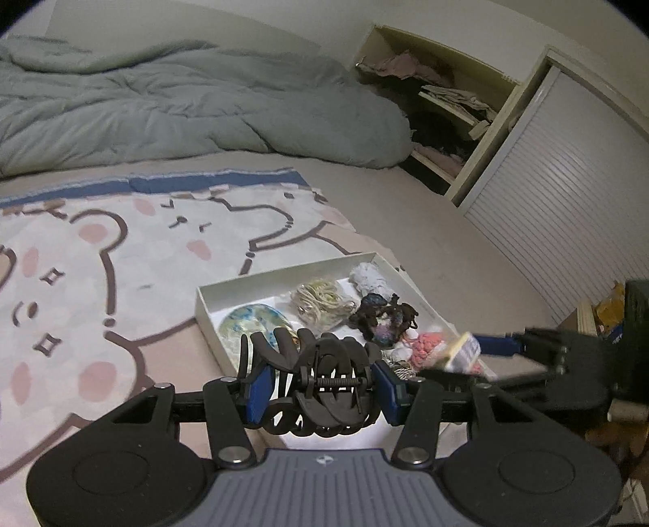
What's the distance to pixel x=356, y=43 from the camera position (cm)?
111.8 cm
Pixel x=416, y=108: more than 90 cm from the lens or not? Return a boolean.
True
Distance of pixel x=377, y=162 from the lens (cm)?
103.9 cm
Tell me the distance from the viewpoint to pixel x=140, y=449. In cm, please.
5.5 cm
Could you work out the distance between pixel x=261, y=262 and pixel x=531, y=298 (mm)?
937 mm
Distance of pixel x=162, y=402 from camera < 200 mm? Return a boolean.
True
